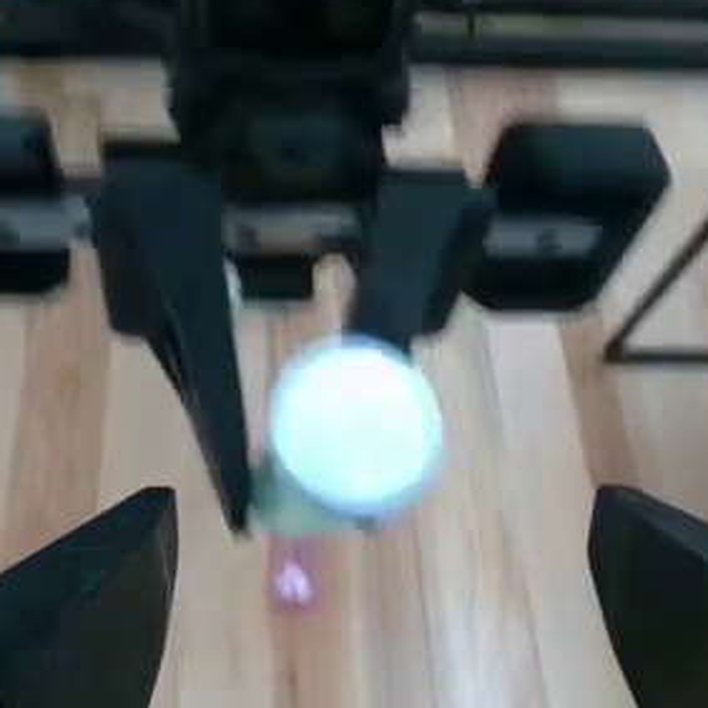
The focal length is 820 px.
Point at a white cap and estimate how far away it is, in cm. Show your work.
Location: (355, 415)
Edges: (356, 337), (356, 518)
Size in pixels = 518 - 337 = 181 px
Real size ≈ 2.7 cm
Distance from the camera = focal length · real size / size in pixels = 820 · 2.7 / 181 = 12.2 cm
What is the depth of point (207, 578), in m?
0.404
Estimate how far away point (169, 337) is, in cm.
18.2
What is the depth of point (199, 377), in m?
0.173
